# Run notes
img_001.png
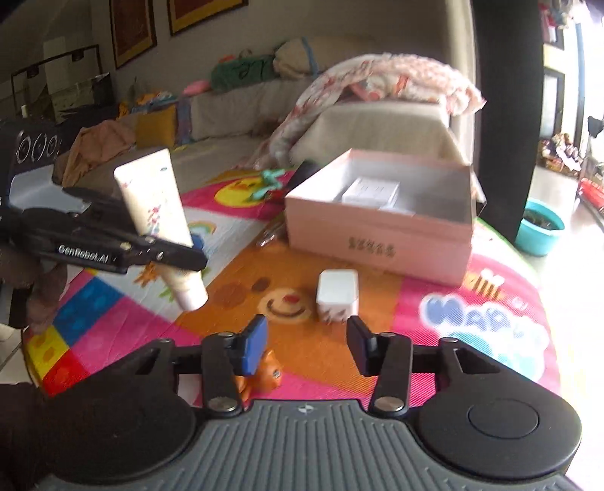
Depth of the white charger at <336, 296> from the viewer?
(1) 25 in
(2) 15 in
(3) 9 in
3
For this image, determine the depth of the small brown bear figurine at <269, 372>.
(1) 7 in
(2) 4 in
1
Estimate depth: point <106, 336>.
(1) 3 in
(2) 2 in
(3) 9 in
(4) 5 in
3
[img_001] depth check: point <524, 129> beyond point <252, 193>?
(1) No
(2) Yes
2
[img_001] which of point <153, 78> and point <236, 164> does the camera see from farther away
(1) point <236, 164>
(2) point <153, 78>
2
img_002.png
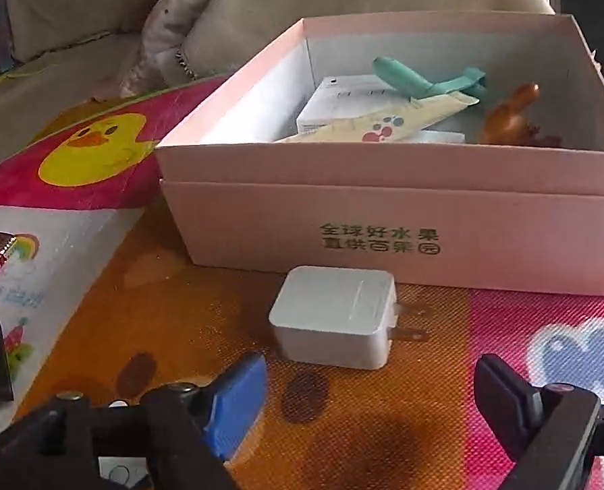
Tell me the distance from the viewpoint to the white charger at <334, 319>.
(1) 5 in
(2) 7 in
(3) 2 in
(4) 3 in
2
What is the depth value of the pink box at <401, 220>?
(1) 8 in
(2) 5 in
1
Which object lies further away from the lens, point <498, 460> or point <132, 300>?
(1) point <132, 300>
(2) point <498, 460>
1
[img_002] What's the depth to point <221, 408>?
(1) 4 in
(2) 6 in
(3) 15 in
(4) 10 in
1
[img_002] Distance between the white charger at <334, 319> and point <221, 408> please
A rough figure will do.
3 in.
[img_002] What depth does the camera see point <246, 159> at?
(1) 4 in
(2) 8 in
2
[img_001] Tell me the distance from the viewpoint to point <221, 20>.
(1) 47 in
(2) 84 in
1
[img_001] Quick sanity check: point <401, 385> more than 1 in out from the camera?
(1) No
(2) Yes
2
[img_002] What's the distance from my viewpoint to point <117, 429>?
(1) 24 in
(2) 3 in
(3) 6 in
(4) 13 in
2
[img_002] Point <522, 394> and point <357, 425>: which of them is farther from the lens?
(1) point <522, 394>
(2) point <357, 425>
2
